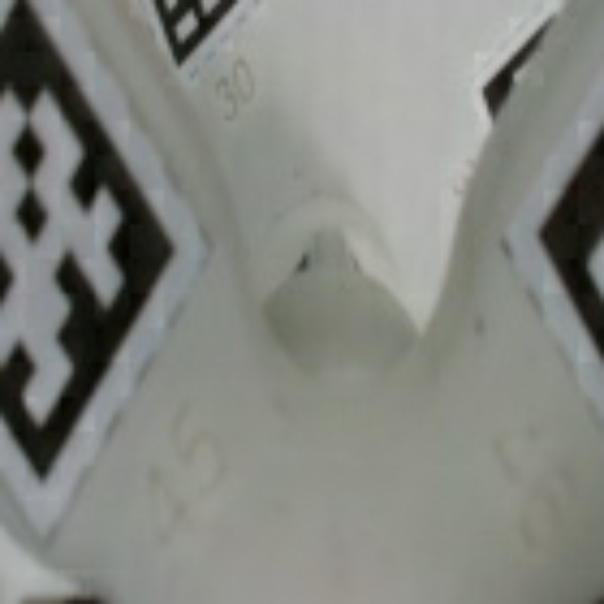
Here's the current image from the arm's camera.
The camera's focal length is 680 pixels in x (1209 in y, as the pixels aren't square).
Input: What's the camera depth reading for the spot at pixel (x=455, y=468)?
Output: 69mm.
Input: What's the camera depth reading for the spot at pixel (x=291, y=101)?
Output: 173mm.
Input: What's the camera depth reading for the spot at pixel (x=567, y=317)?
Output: 64mm.
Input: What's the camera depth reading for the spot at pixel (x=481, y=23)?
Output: 171mm.
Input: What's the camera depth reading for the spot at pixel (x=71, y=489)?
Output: 68mm.
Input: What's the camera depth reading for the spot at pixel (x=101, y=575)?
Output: 70mm.
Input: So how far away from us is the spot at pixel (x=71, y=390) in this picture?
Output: 65mm.
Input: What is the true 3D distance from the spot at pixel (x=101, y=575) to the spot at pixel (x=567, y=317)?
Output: 48mm.
